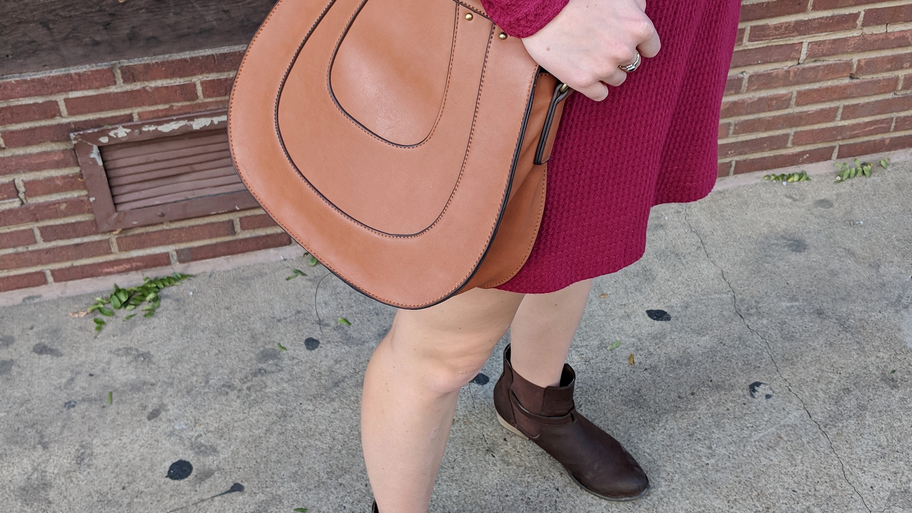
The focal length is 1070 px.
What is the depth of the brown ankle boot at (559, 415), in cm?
171.2
